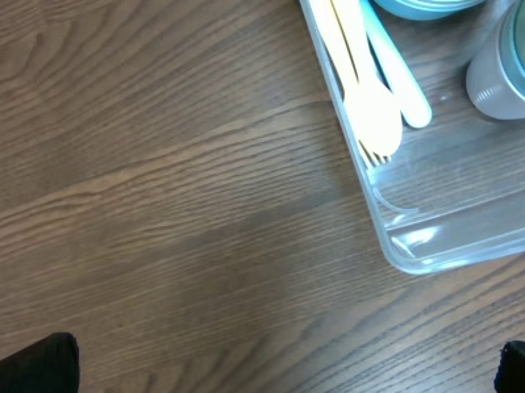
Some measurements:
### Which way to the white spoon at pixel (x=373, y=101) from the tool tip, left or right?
Right

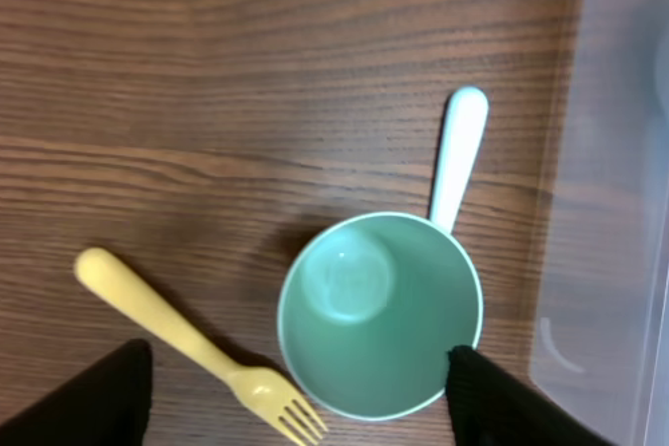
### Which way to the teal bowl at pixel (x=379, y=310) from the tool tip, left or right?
Right

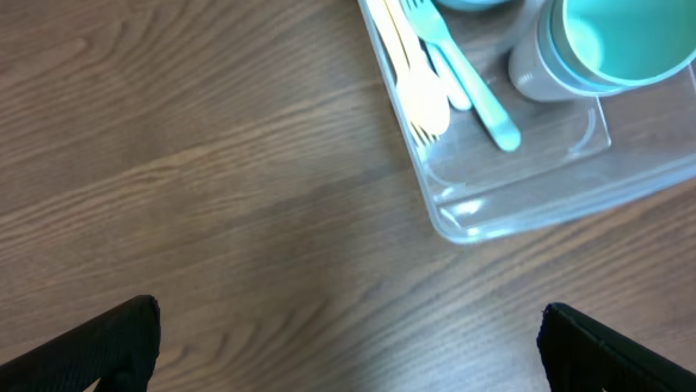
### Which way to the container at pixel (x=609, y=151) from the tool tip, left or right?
Right

